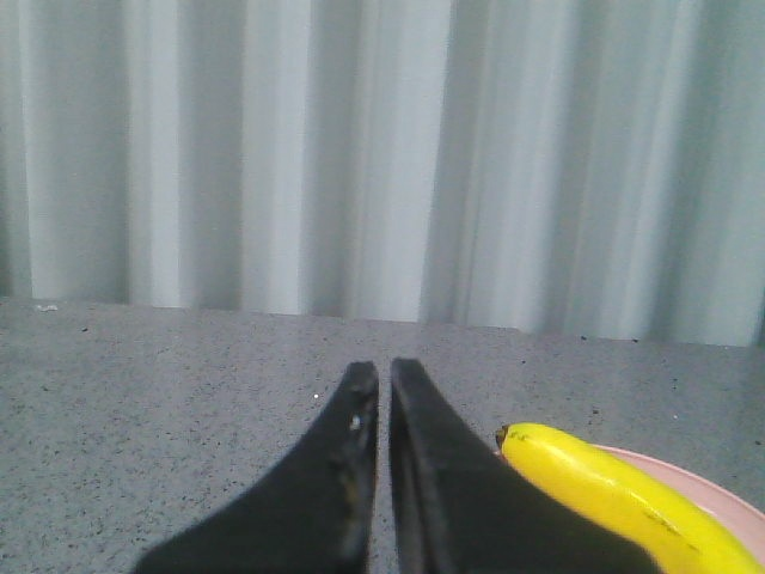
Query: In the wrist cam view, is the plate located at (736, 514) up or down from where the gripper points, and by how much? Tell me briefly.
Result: A correction of 0.208 m down.
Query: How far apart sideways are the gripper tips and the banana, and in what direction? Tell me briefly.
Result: Approximately 0.131 m right.
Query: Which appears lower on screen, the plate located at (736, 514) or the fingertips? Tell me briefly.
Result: The plate located at (736, 514) is lower in the photo.
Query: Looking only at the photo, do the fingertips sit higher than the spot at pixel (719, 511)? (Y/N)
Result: Y.
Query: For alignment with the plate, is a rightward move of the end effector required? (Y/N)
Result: Y
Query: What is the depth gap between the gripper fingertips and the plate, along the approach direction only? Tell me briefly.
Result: 0.195 m or so.
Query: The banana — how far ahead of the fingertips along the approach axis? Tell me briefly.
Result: 0.182 m from the fingertips.
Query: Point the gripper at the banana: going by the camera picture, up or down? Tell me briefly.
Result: Needs to go down.
